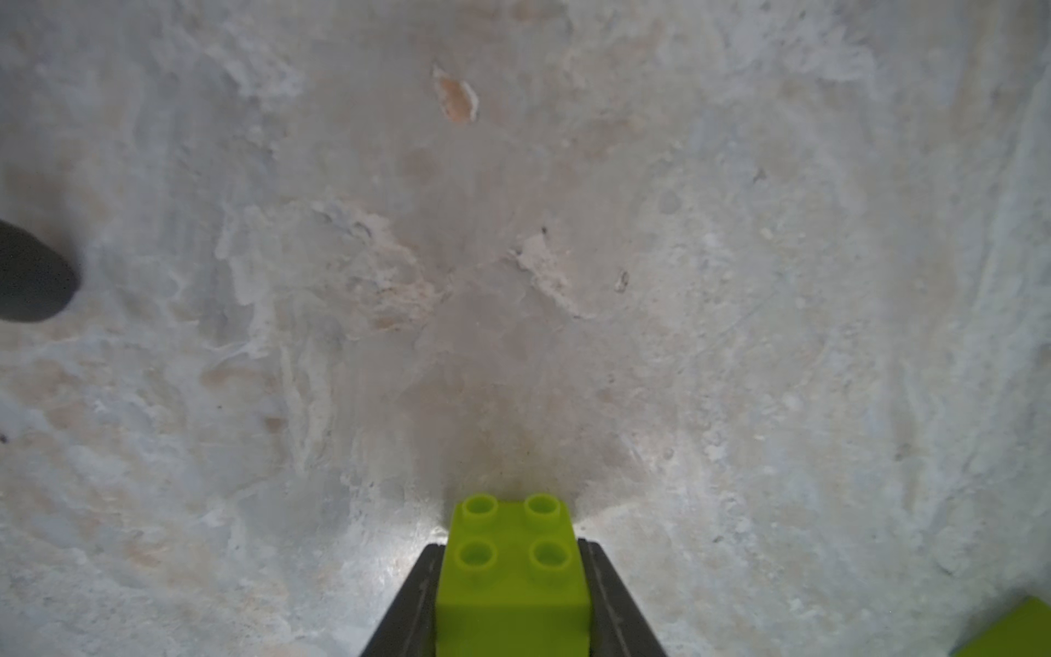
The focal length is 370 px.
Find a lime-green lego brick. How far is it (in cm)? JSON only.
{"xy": [512, 605], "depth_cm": 7.3}
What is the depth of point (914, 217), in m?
0.090
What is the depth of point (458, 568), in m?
0.079
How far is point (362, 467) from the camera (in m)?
0.101
